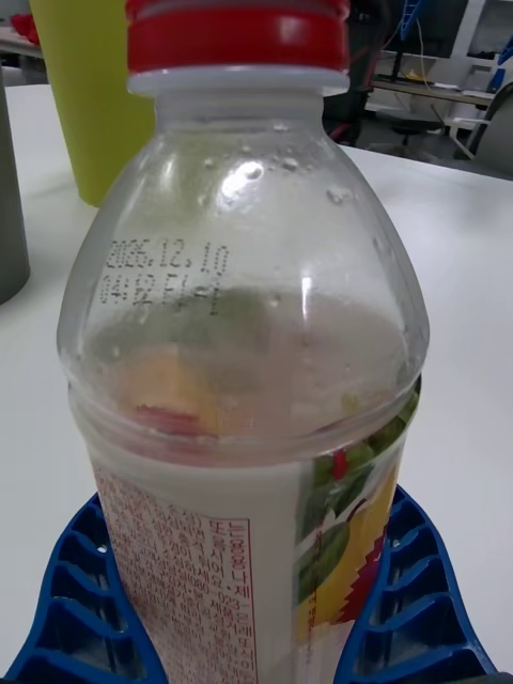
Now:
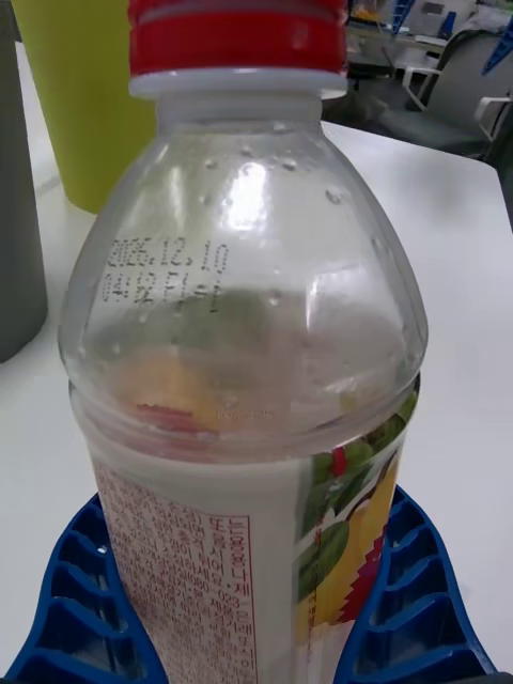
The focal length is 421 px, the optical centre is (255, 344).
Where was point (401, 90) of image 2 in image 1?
[450, 142]
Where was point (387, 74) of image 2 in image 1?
[437, 129]
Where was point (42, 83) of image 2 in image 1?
[56, 81]
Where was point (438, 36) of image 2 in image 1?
[487, 91]
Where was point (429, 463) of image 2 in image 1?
[410, 450]
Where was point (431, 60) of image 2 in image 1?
[480, 113]
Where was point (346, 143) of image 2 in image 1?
[372, 165]
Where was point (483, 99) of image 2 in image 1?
out of view
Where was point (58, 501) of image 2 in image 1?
out of view
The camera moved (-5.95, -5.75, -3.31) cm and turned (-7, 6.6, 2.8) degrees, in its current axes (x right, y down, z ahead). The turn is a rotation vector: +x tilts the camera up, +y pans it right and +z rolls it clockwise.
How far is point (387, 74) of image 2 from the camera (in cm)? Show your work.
Same point in image 1: (437, 129)
Lens distortion: small
With the camera's turn undone = (437, 129) rotated by (7, -6.6, -2.8) degrees = (381, 62)
Disparity in y = 62 - 74 = -12 px
Pixels from centre = 62 - 344 = -282 px
Depth = (focal length * move down - pixels from centre * move ahead) / disparity = (421 * (-5.75) - (-282) * (-3.31)) / (-12) = (-2420.75 - 933.42) / (-12) = -3354.17 / (-12) = 279.5 cm
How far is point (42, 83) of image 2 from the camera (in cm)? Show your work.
Same point in image 1: (56, 81)
Lens distortion: small
With the camera's turn undone = (56, 81) rotated by (7, -6.6, -2.8) degrees = (-46, -6)
Disparity in y = -6 - 83 = -89 px
Pixels from centre = -6 - 344 = -350 px
Depth = (focal length * move down - pixels from centre * move ahead) / disparity = (421 * (-5.75) - (-350) * (-3.31)) / (-89) = (-2420.75 - 1158.5) / (-89) = -3579.25 / (-89) = 40.2 cm
